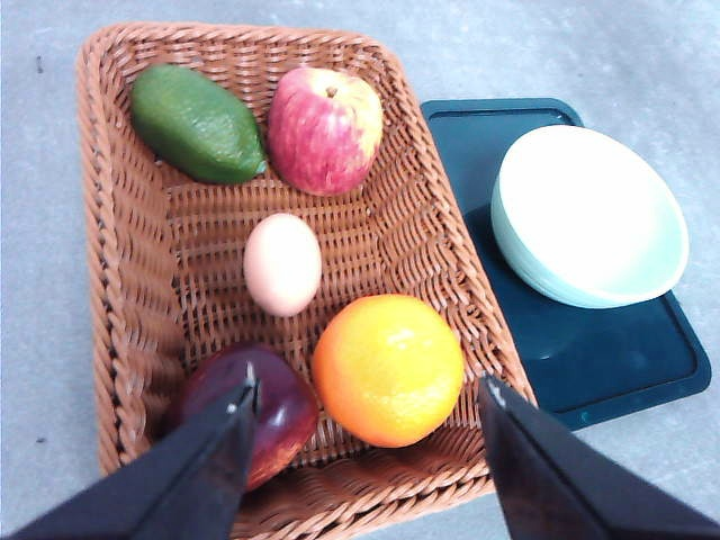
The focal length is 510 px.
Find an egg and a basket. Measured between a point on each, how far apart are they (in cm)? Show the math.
Egg: at (282, 264), depth ≈ 27.3 cm
Basket: at (118, 215), depth ≈ 25.5 cm
Gap in the image plane ≈ 8.2 cm
Depth gap = 27.3 - 25.5 = 1.8 cm
Distance = sqrt(gap in the image plane^2 + depth gap^2) = sqrt(8.2^2 + 1.8^2) = 8.4 cm
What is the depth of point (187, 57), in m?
0.321
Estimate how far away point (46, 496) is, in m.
0.244
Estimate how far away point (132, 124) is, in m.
0.299
